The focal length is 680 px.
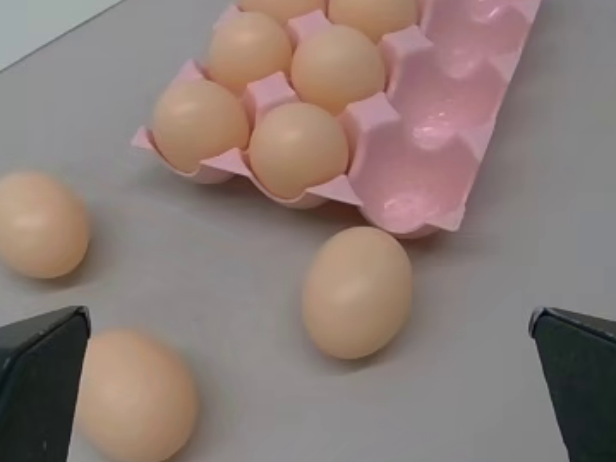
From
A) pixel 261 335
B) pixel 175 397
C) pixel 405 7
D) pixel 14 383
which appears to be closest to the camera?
pixel 14 383

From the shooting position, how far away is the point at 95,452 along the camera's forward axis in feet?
0.702

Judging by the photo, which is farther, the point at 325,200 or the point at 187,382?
the point at 325,200

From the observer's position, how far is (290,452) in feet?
0.700

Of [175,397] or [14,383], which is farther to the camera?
[175,397]

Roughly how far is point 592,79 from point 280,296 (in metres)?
0.190

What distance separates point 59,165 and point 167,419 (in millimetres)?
157

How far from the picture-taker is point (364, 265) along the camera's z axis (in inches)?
8.81

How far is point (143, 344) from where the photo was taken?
0.210 m

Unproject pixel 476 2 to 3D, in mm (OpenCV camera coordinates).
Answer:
(79, -108, 341)

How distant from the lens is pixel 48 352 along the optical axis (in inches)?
3.19

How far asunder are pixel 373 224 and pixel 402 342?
46mm

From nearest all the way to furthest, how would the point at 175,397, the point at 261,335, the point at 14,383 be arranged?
the point at 14,383
the point at 175,397
the point at 261,335

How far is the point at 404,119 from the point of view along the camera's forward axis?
0.971 ft

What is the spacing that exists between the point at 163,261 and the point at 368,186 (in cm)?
8.6

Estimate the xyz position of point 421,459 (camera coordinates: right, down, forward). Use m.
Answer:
(0.036, 0.072, 0.210)

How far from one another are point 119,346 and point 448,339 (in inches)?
4.50

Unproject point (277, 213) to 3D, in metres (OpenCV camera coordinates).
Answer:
(-0.013, -0.007, 0.285)

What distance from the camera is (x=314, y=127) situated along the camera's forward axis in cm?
25.7

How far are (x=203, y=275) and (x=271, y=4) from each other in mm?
134

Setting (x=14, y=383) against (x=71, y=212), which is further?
(x=71, y=212)

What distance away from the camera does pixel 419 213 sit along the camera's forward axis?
264mm

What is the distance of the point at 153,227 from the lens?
11.07 inches
